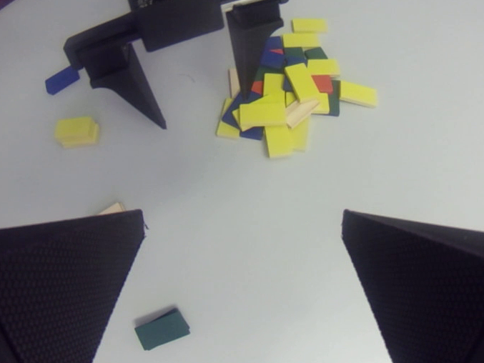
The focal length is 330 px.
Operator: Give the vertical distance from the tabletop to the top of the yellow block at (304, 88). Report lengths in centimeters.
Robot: 2.4 centimeters
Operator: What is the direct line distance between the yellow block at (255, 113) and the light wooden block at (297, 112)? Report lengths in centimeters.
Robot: 3.9 centimeters
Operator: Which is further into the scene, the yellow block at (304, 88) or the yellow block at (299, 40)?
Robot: the yellow block at (299, 40)
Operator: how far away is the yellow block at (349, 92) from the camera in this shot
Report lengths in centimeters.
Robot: 32.1 centimeters
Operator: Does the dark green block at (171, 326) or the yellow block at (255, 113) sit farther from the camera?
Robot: the yellow block
